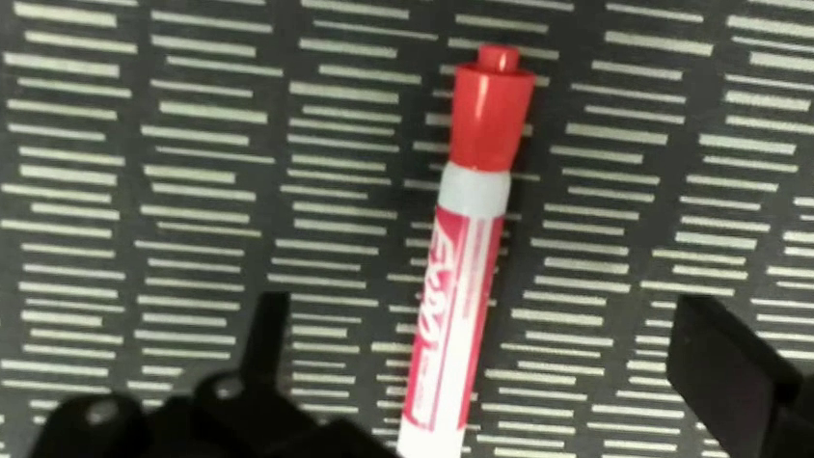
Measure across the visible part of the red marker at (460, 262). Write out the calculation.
Actual span: about 1.8 cm
Edges: (428, 256), (495, 269)
Span in pixels = sqrt((495 - 428)^2 + (269 - 256)^2) = 68 px
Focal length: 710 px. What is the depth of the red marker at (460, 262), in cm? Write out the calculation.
Distance from the camera = focal length * actual span / span in pixels = 710 * 1.8 / 68 = 18.8 cm
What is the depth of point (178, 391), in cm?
21.2
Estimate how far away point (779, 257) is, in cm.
20.1
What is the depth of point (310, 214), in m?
0.191
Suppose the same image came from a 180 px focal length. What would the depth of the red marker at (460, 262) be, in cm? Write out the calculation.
Distance from the camera = focal length * actual span / span in pixels = 180 * 1.8 / 68 = 4.8 cm
